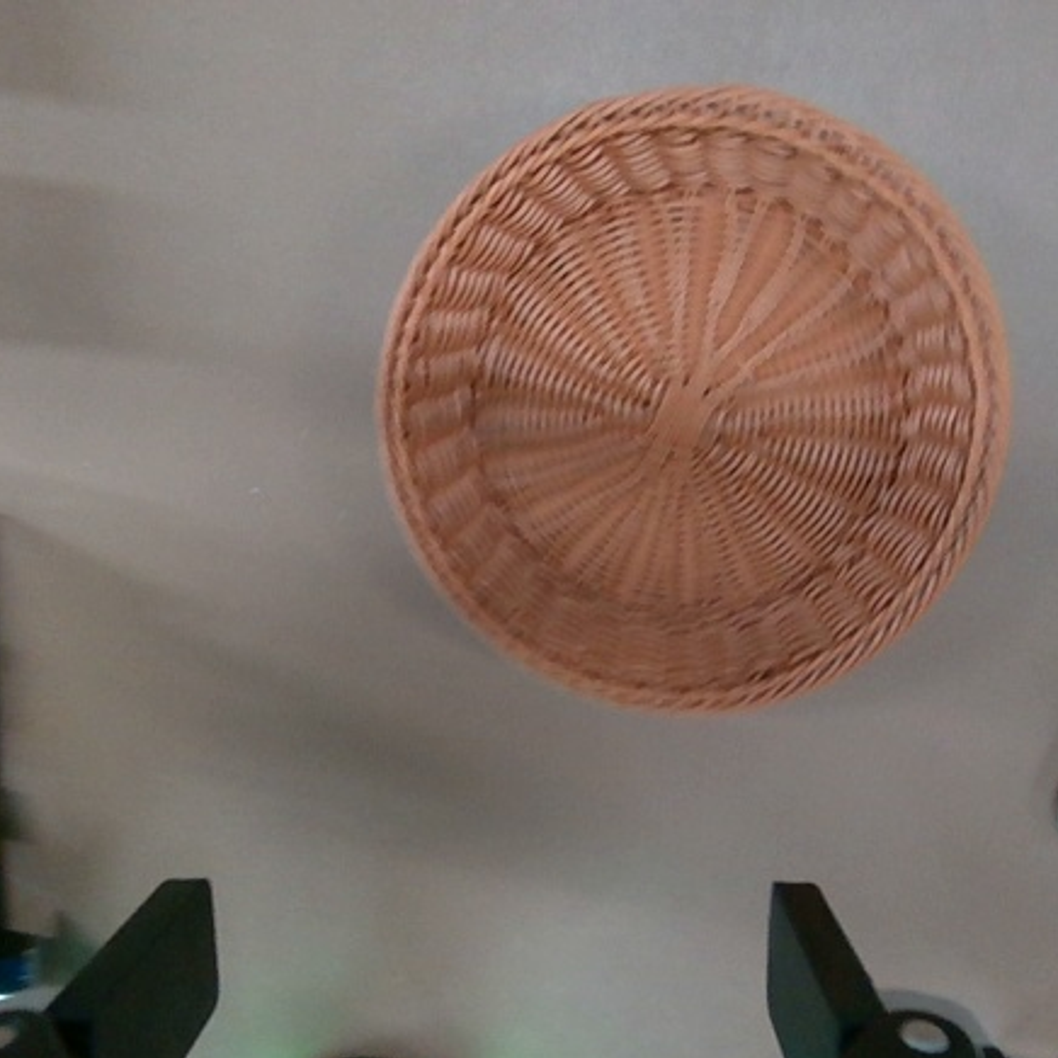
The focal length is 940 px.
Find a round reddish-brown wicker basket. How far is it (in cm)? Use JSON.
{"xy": [695, 394], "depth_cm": 47.3}
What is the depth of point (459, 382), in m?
0.48
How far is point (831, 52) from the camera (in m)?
0.42
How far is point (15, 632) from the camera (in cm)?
60.2
